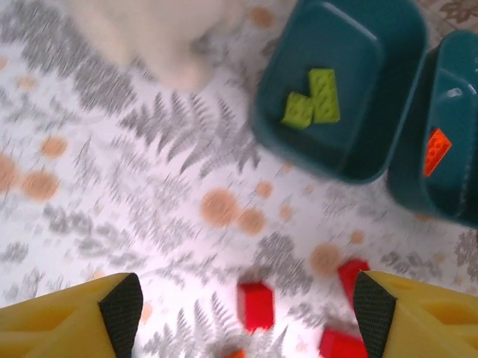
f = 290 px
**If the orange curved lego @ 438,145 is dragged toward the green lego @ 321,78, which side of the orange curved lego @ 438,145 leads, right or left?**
left

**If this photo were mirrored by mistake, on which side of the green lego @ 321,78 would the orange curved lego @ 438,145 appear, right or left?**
left

